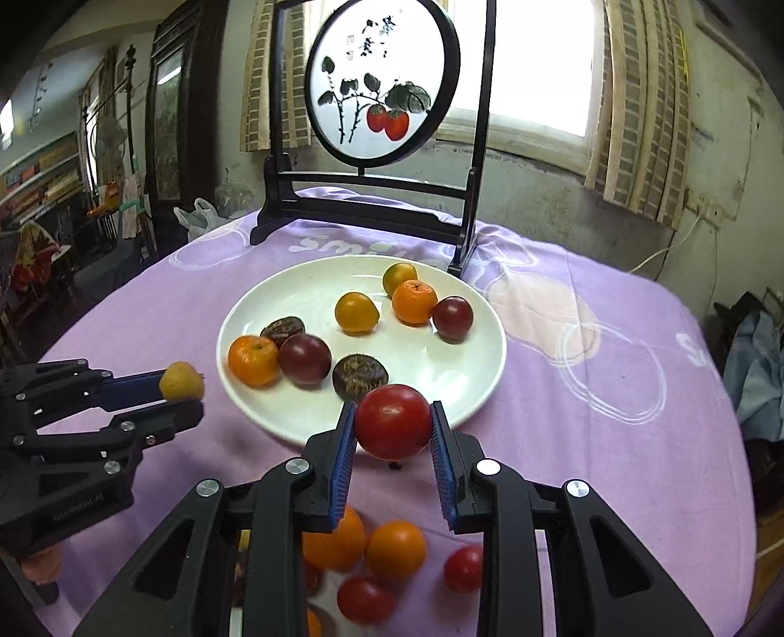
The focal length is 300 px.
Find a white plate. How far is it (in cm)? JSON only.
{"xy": [461, 375], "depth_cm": 25.0}
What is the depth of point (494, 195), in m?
0.895
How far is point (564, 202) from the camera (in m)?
0.801
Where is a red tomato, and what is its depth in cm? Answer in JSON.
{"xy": [393, 421], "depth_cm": 10.0}
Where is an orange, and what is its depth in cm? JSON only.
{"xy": [396, 551], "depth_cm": 12.6}
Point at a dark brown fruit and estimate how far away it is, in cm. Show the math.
Location: (357, 375)
Opposite edges: (335, 390), (378, 361)
Size in the image = sqrt((378 - 335)^2 + (390 - 361)^2) = 52 px
True size: about 3.9 cm
Depth = focal length * true size / size in the image = 300 * 3.9 / 52 = 22.5 cm
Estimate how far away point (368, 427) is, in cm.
10.2
